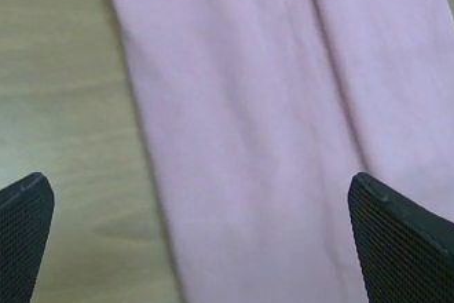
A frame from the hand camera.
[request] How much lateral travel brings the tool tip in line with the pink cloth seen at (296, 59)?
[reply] 55 mm to the right
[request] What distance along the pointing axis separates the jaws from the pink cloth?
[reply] 165 mm
